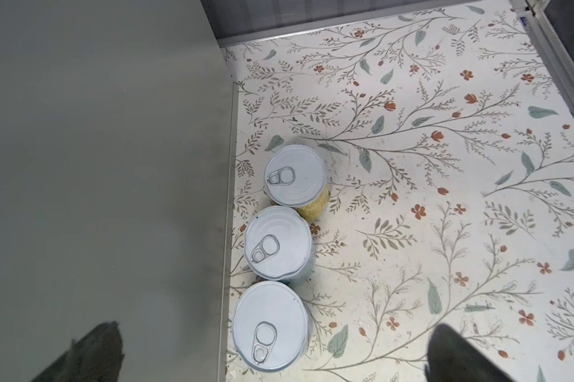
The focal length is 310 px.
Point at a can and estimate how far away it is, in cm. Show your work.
Pixel: (297, 188)
Opposite edges: (284, 205), (317, 152)
Apparent size = sqrt((317 - 284)^2 + (205 - 152)^2) = 62 px
Real size: about 7.1 cm
Distance = focal length * real size / apparent size = 310 * 7.1 / 62 = 35.5 cm
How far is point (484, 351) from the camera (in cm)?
30.9
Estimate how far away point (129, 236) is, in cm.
20.4
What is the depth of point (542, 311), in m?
0.314
